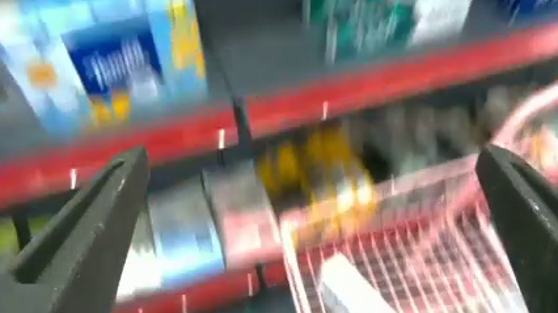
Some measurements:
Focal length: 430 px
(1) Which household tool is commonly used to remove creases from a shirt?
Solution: A clothes iron.
(2) From this vantage point, how far off is the white packet at (371,312)?
Solution: The depth is 62.9 cm.
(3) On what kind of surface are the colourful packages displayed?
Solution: They are displayed on dark shelves with red front edges.
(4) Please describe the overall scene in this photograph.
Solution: The blurry photograph shows dark shelves with red front edges, holding various colourful packaged goods. A pale pink wire basket with a white item inside is visible at the lower right. Dark gripper fingers appear at the left and right edges of the picture.
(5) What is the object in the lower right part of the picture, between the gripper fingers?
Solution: It is a pale pink wire basket.
